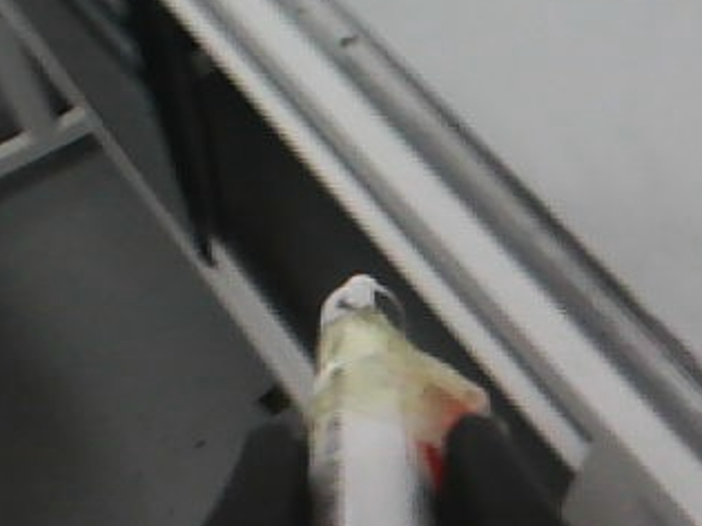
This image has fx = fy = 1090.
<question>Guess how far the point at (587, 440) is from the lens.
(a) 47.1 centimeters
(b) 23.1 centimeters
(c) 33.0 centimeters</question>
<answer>(c)</answer>
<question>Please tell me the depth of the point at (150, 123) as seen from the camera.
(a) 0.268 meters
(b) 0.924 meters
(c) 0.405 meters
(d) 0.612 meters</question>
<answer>(d)</answer>
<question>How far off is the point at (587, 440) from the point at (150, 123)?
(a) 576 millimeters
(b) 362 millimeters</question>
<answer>(b)</answer>
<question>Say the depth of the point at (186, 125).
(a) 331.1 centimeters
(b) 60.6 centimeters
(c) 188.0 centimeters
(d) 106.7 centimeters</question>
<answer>(b)</answer>
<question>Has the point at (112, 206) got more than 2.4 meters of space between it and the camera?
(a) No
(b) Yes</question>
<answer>(a)</answer>
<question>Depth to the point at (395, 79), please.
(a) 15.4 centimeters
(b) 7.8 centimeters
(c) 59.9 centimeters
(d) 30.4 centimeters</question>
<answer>(d)</answer>
